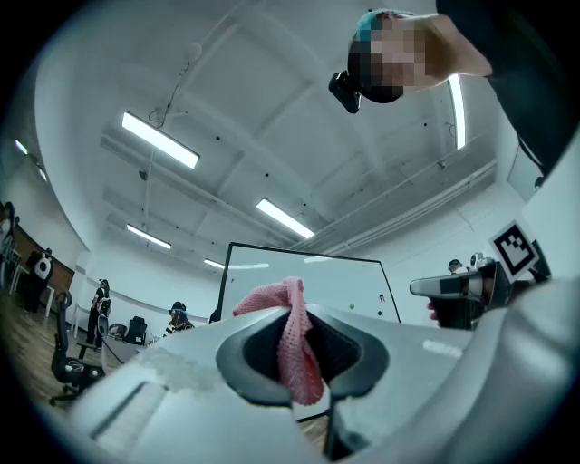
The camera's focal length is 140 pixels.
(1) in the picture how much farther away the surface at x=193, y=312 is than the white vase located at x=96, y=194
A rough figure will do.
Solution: not in this picture
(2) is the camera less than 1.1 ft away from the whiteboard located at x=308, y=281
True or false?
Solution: false
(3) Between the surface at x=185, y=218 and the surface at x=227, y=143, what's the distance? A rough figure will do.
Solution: 7 ft
